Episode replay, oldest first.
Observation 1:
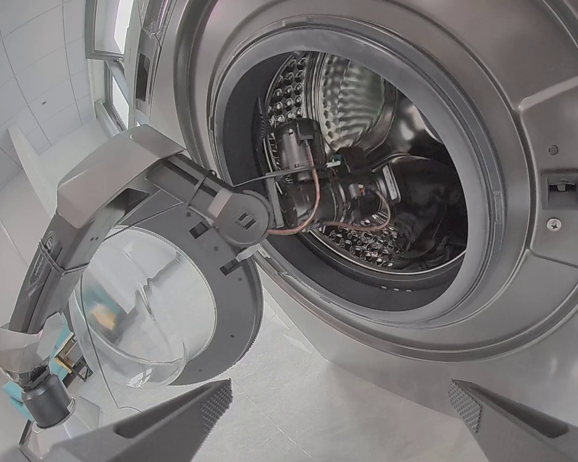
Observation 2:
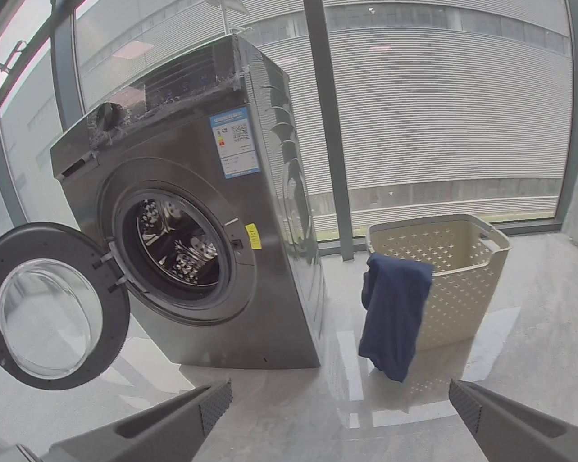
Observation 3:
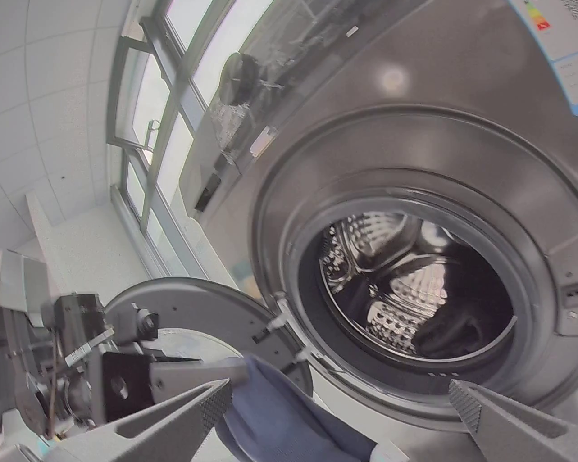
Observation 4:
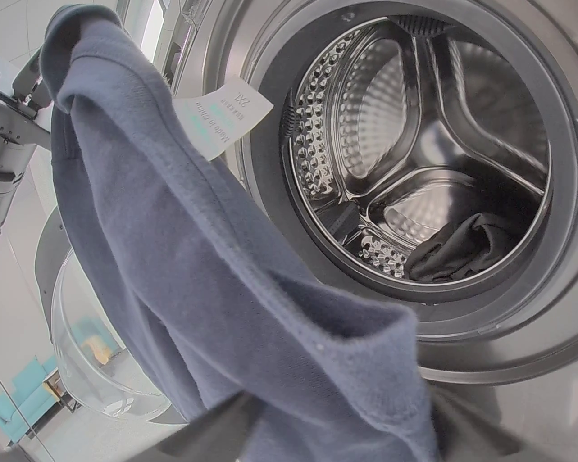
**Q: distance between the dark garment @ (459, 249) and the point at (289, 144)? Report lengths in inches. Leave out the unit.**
9.7

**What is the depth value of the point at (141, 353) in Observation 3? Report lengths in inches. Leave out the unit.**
5.9

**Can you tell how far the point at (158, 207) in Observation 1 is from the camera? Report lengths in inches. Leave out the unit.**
13.6

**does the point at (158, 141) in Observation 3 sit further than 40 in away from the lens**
Yes

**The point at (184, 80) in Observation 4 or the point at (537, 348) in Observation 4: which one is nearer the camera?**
point at (537, 348) in Observation 4

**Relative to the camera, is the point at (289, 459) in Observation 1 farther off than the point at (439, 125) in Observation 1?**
Yes

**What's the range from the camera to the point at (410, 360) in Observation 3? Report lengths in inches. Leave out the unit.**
12.7

